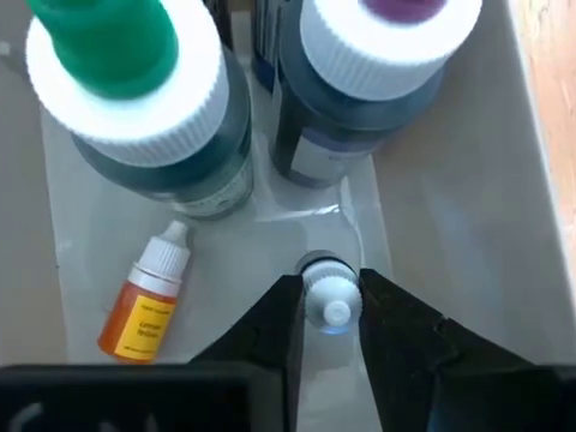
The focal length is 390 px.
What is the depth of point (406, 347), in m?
0.069
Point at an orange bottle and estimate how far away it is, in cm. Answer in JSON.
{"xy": [144, 305], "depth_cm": 12.7}
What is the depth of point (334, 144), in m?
0.090
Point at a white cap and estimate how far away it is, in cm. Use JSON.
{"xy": [375, 55], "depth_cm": 5.8}
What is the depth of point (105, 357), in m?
0.141
